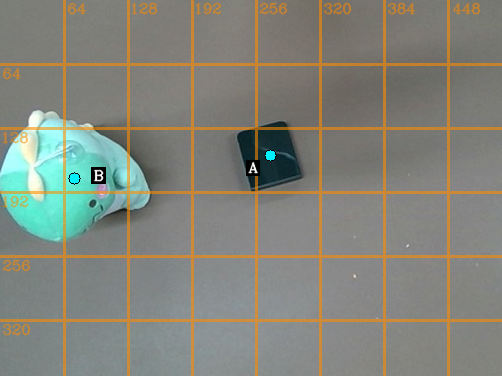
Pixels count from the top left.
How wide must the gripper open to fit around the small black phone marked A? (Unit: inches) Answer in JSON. {"result_in": 3}
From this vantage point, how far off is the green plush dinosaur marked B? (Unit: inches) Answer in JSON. {"result_in": 17}
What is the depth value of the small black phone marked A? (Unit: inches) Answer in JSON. {"result_in": 24}
